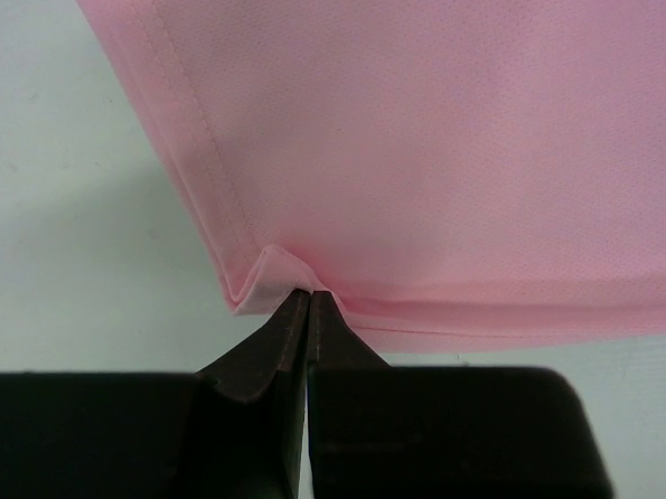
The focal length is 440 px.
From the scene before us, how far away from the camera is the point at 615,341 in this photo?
15.3cm

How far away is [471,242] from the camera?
141 mm

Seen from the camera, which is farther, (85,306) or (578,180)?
(85,306)

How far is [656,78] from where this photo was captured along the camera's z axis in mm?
110

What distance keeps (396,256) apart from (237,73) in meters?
0.076

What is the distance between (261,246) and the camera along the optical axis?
157mm

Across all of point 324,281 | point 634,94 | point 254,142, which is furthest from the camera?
point 324,281

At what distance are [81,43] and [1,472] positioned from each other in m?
0.147

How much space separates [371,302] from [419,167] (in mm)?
53

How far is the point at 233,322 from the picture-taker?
187mm

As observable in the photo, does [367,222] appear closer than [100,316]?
Yes

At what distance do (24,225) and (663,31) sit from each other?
229 millimetres

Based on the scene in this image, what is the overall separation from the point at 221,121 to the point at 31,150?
0.083 meters

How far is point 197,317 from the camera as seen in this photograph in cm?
19.0

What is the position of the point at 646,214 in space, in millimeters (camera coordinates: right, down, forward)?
(92, -10, 128)

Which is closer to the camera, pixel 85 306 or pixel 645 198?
pixel 645 198

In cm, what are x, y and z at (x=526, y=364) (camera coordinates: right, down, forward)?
(7.4, 4.4, 16.6)

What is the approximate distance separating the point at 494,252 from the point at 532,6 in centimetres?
7.0

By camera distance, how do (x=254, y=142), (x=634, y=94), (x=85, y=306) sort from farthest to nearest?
(x=85, y=306)
(x=254, y=142)
(x=634, y=94)

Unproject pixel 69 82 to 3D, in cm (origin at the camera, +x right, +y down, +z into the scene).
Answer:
(-8.9, -5.6, 14.5)

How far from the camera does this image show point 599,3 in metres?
0.105

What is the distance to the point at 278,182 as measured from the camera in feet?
0.467

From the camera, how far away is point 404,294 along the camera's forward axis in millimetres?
155
